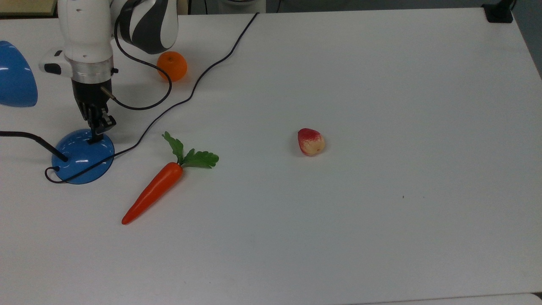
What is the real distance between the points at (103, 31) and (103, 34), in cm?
0.6
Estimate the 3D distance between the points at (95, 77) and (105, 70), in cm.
2.4
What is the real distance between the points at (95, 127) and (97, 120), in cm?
1.7
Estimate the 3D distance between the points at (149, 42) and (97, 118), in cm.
21.7
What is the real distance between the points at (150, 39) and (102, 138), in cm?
28.9
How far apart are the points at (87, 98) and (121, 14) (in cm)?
18.3
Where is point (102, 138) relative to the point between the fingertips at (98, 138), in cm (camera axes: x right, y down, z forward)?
1.5, -0.1, -1.1
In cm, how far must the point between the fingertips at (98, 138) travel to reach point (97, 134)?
2.8
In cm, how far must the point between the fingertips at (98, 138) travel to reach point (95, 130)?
4.5
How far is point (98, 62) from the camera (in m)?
0.71
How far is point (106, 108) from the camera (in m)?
0.80
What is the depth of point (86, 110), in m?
0.82
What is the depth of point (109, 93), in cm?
79.1
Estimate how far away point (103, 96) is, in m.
0.78
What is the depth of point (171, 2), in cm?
72.5
